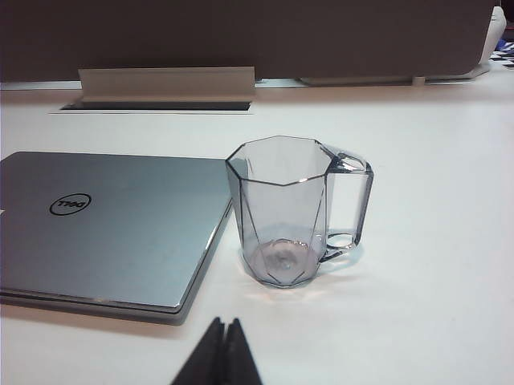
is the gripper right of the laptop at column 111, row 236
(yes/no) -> yes
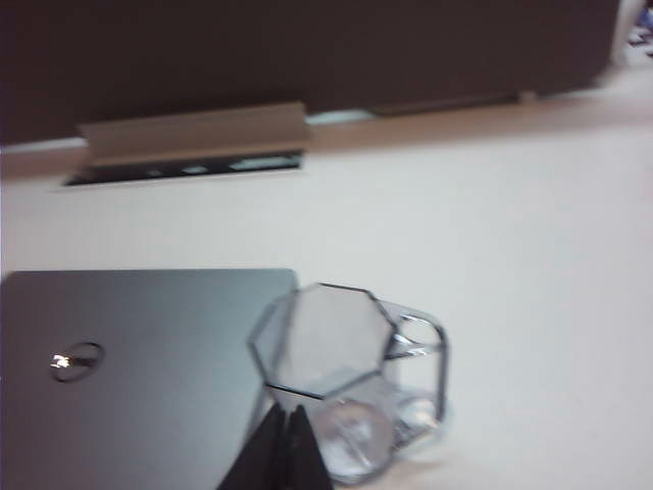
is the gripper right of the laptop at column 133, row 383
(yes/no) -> yes
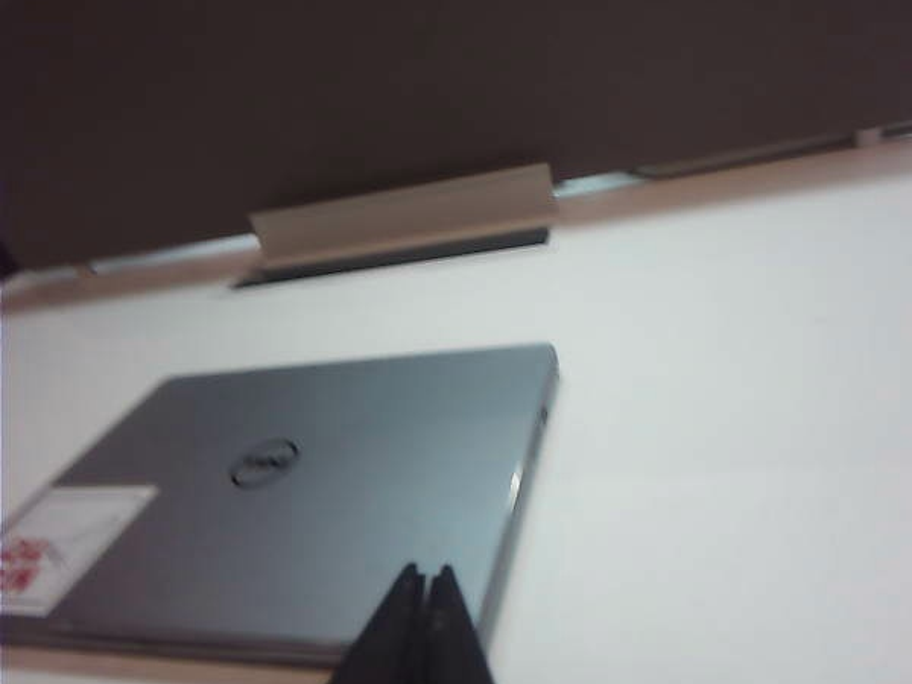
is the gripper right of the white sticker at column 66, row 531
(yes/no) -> yes
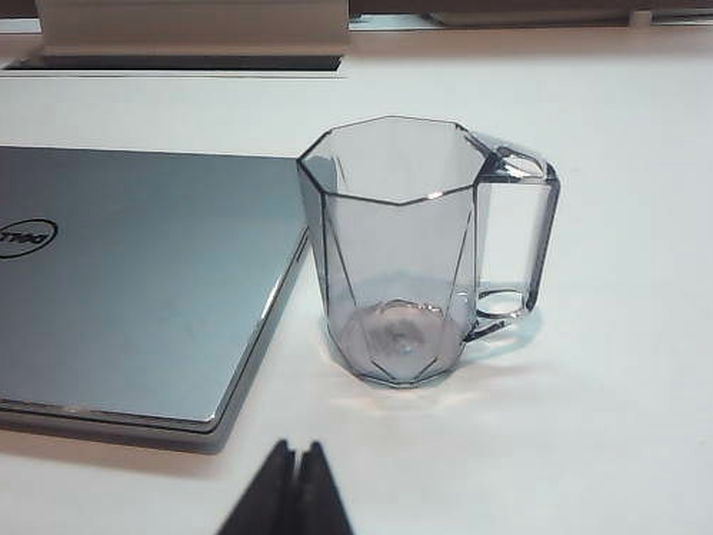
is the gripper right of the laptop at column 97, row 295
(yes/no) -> yes
